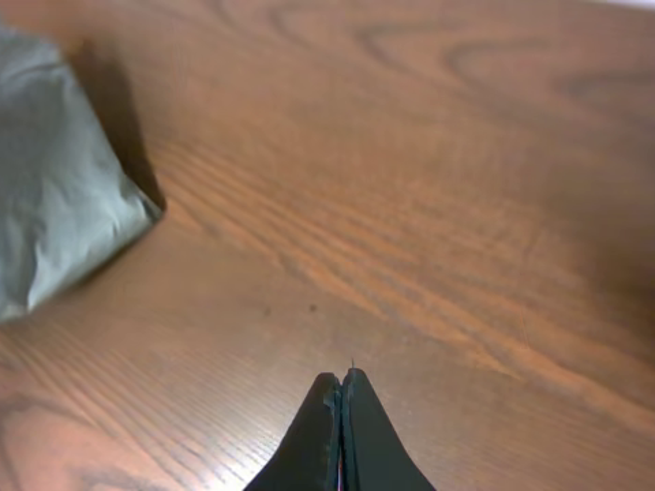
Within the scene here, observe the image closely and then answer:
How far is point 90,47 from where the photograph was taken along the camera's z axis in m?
0.534

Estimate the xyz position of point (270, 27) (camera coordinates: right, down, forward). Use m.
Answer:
(-0.060, -0.234, 0.475)

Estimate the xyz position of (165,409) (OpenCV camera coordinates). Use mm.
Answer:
(-129, 131, 357)

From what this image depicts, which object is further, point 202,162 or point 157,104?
point 157,104

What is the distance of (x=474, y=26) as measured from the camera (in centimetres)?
41.4

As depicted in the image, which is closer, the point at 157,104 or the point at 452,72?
the point at 452,72

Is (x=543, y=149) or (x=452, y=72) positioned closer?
(x=543, y=149)

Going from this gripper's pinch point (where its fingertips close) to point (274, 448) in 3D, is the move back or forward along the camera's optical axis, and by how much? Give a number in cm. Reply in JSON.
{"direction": "forward", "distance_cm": 23.2}

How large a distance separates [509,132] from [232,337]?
287mm

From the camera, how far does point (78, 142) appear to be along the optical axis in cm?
39.8

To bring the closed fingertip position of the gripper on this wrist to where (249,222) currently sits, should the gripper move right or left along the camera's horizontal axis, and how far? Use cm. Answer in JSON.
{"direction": "left", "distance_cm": 7.2}

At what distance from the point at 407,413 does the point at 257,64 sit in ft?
1.201

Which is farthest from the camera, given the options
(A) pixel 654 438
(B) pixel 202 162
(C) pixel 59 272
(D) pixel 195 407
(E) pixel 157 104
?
(E) pixel 157 104

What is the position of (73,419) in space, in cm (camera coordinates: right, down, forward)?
(-21.1, 14.5, 37.3)

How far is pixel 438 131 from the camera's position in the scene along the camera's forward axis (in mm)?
385

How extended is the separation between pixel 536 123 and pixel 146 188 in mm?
364

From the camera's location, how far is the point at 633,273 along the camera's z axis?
308mm

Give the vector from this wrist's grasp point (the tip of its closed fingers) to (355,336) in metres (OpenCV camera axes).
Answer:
(0.019, 0.035, 0.246)

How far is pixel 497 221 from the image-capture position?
0.345 meters

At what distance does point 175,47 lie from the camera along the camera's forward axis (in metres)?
0.500

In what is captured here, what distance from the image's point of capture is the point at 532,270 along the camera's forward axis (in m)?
0.326

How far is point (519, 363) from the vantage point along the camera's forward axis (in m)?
0.307

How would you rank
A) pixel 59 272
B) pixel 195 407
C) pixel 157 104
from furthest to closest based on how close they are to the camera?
1. pixel 157 104
2. pixel 59 272
3. pixel 195 407

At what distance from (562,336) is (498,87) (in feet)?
0.719

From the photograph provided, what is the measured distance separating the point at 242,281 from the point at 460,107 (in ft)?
0.804

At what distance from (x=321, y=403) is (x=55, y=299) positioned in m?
0.426

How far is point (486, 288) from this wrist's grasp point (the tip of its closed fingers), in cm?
26.3
